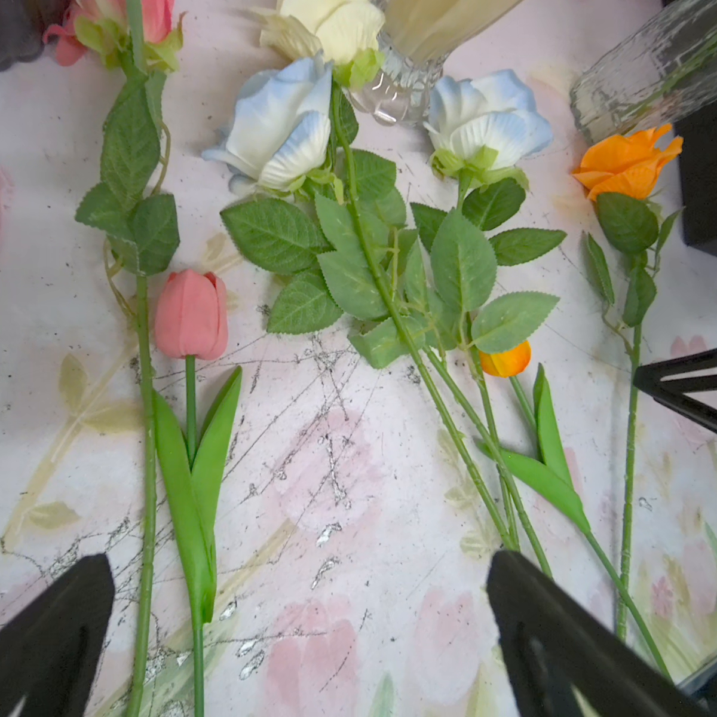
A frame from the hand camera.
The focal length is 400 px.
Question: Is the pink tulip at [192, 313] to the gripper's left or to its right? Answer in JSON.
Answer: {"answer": "left"}

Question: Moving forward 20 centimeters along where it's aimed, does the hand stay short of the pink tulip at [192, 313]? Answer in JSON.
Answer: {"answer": false}

